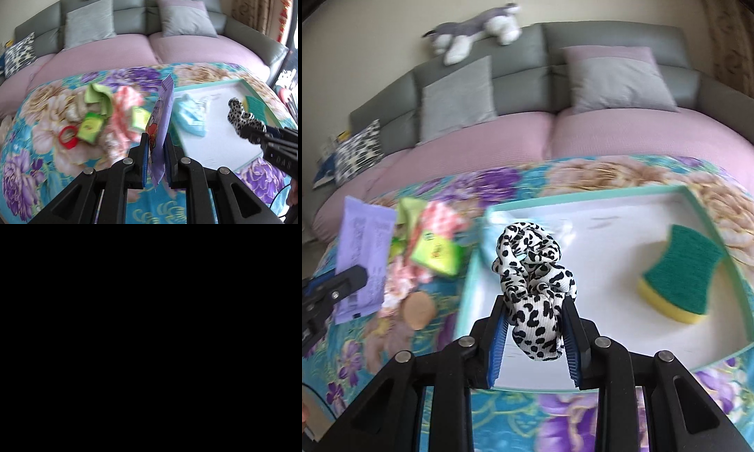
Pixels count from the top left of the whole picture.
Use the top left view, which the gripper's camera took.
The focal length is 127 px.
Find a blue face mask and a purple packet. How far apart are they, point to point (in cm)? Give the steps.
Blue face mask: at (191, 119), depth ≈ 25.4 cm
Purple packet: at (162, 119), depth ≈ 10.3 cm
Gap across the image ≈ 7.3 cm
Depth gap = 25.4 − 10.3 = 15.1 cm
Straight-line distance = √(gap across the image² + depth gap²) = √(7.3² + 15.1²) = 16.8 cm
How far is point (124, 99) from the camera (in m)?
0.263
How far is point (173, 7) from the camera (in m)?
0.695
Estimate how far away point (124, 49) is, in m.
0.579
